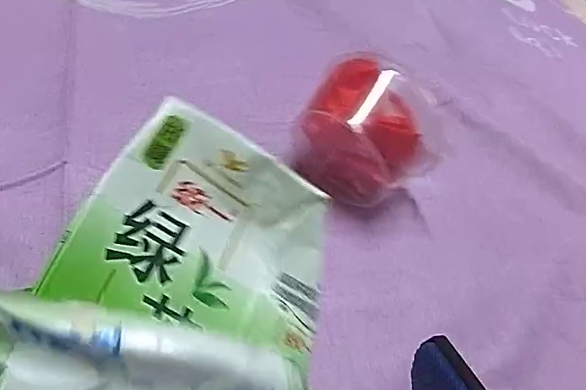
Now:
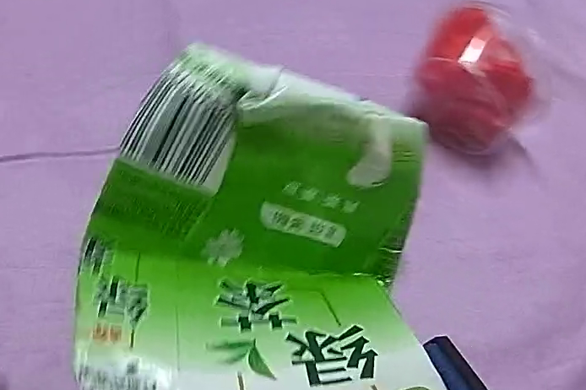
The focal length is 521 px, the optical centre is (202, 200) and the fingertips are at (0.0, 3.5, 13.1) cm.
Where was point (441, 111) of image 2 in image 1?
[322, 163]
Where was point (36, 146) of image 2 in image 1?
out of view
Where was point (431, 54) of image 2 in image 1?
[316, 106]
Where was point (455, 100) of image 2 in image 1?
[337, 153]
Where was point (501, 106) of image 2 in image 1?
[380, 163]
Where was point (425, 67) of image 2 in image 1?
[310, 119]
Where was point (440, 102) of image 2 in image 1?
[322, 154]
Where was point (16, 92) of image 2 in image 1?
out of view
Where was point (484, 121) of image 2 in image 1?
[364, 175]
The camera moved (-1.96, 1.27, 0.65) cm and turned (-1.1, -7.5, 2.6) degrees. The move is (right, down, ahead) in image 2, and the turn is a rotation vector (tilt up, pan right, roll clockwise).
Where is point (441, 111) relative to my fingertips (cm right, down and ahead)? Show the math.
Match in image 1: (322, 163)
Lens distortion: too large to triangulate
Estimated depth: about 17.5 cm
Right of the camera: about 8.8 cm
Down from the camera: about -3.3 cm
Offset = (right, down, depth) - fingertips = (8.8, -3.3, 17.5) - (0.0, 3.5, 13.1) = (8.8, -6.8, 4.4) cm
Between the fingers? no
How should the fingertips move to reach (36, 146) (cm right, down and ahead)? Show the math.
Match in image 1: out of view, so can't triangulate
Estimated depth: about 17.9 cm
Right of the camera: about -5.9 cm
Down from the camera: about -1.9 cm
Offset = (right, down, depth) - fingertips = (-5.9, -1.9, 17.9) - (0.0, 3.5, 13.1) = (-5.9, -5.4, 4.8) cm
Between the fingers? no
